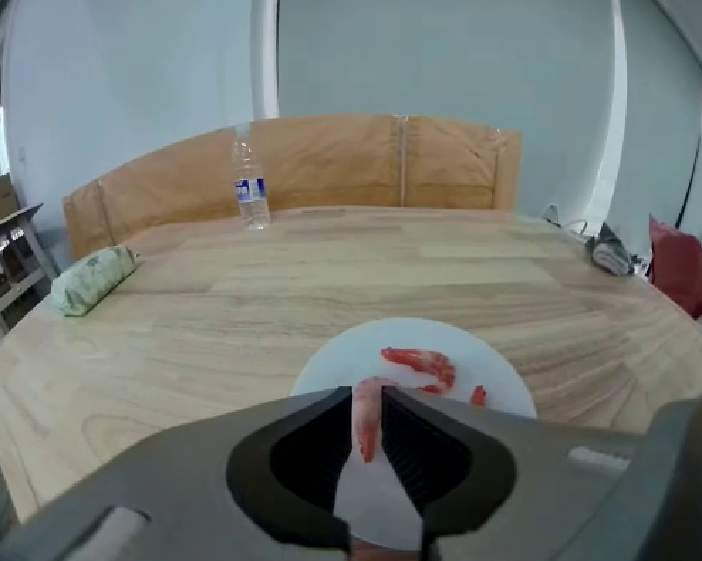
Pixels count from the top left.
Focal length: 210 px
Tell me how far into the scene the spot at pixel 473,294 sits, measured from the camera. (Unit: m)
0.229 m
Of the spot at pixel 184,257 and the spot at pixel 404,374, which has the smaller depth?
the spot at pixel 404,374
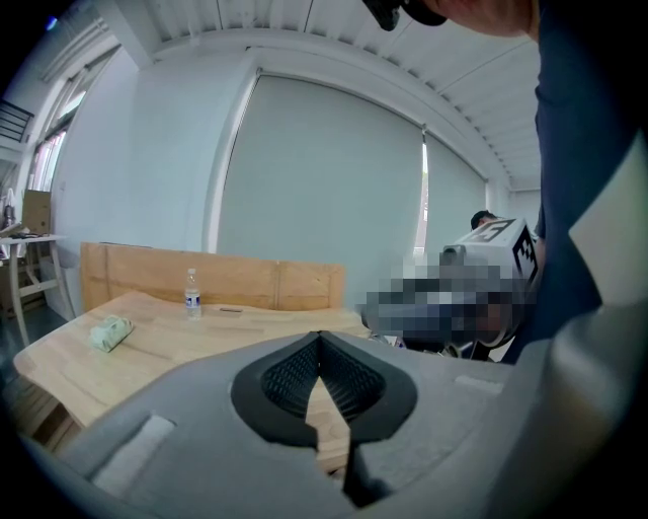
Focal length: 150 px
Tell me how far into the scene the spot at pixel 183,267 sits, measured from the camera. (Unit: m)
0.689 m
Of the spot at pixel 270,297 and the spot at pixel 432,237, which has the smaller depth?
the spot at pixel 270,297
